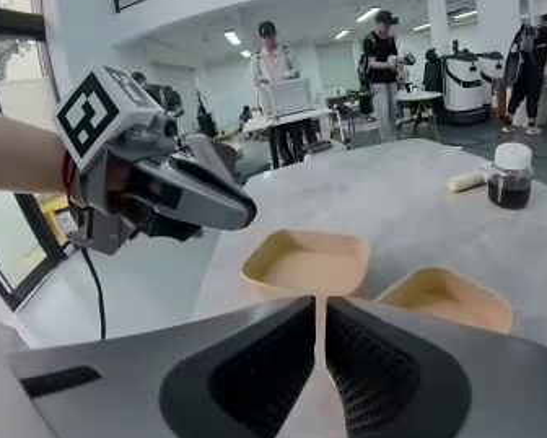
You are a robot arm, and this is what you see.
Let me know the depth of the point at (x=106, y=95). 0.5 feet
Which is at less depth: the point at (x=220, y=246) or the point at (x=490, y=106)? the point at (x=220, y=246)
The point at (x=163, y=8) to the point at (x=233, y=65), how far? 6.4 feet
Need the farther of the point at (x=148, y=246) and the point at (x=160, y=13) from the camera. the point at (x=160, y=13)
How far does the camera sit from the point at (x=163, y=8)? 9.3 feet
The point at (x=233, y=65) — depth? 15.0 feet
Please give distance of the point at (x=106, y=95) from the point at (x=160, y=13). 14.1 feet
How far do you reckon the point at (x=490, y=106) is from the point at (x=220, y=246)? 14.9 feet
